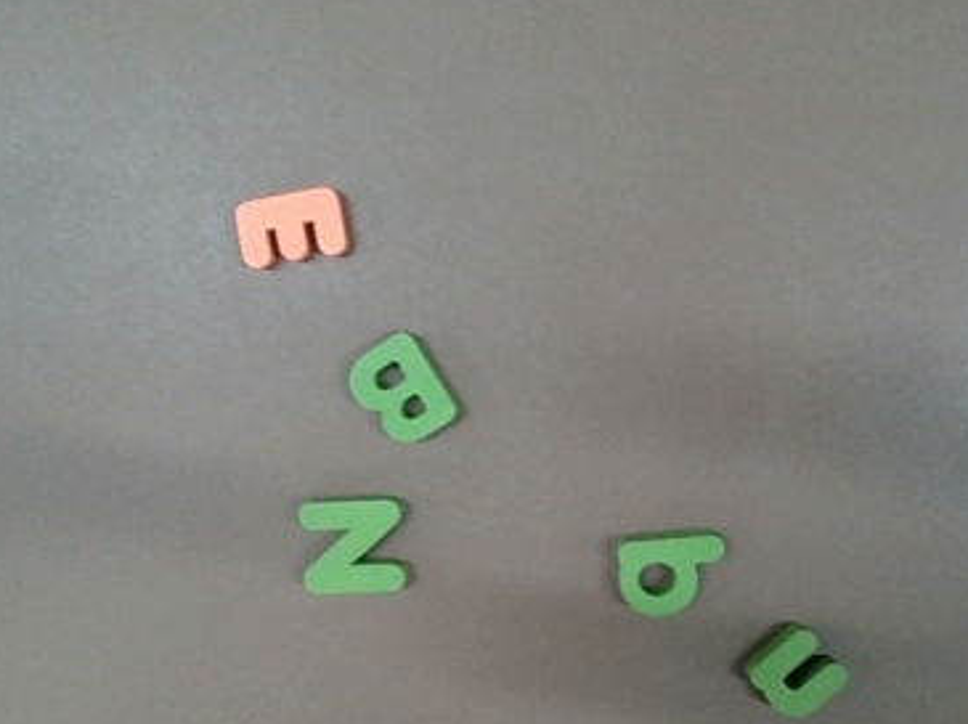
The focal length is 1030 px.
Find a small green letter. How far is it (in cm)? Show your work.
Pixel: (420, 407)
Edges: (374, 348), (429, 436)
Apparent size = sqrt((429 - 374)**2 + (436 - 348)**2) = 104 px
Real size ~ 3.2 cm
Distance = focal length * real size / apparent size = 1030 * 3.2 / 104 = 31.7 cm
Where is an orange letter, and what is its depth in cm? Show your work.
Pixel: (301, 221)
Edges: (240, 237), (345, 218)
Apparent size = sqrt((345 - 240)**2 + (237 - 218)**2) = 107 px
Real size ~ 3.2 cm
Distance = focal length * real size / apparent size = 1030 * 3.2 / 107 = 30.8 cm
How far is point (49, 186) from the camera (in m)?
0.318
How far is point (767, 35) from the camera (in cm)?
30.4
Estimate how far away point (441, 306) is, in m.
0.318
